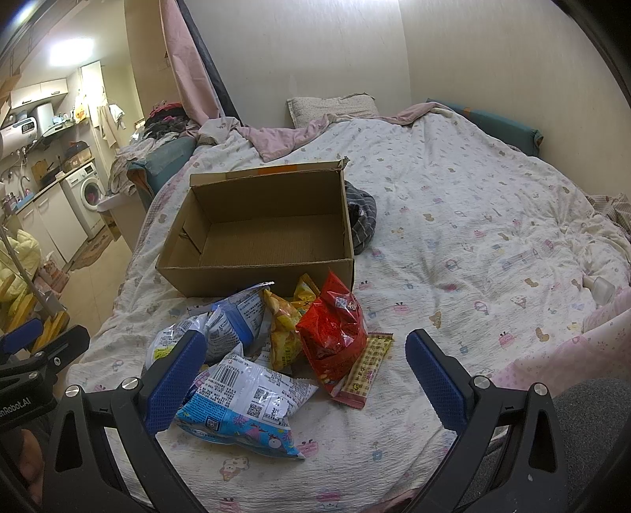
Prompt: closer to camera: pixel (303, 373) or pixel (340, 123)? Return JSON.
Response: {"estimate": "pixel (303, 373)"}

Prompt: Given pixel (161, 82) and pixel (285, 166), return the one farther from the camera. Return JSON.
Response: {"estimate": "pixel (161, 82)"}

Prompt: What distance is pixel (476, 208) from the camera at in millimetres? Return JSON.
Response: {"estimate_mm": 434}

